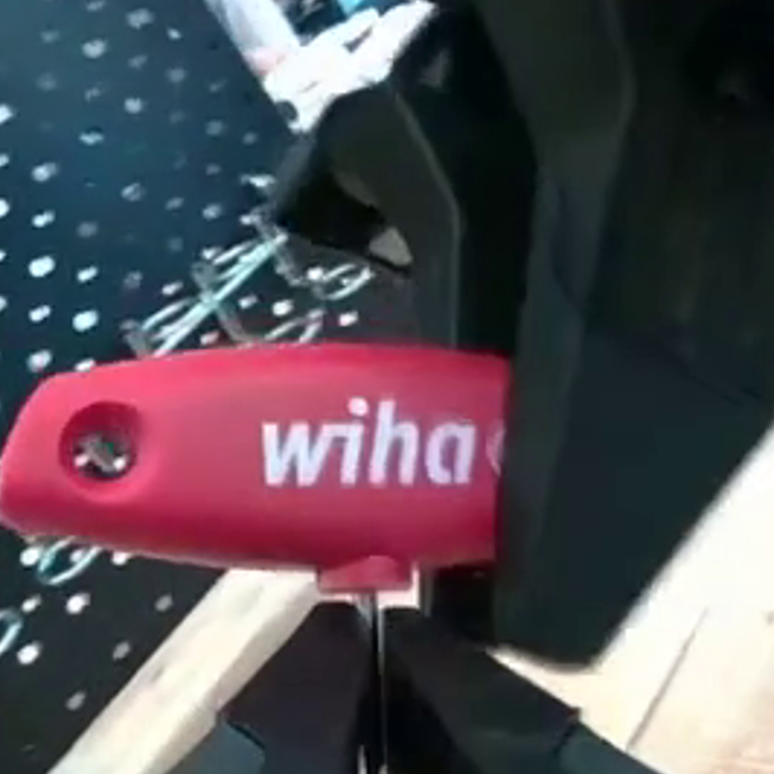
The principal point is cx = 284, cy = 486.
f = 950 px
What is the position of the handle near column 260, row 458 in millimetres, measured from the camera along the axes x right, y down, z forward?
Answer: (-3, -3, 103)
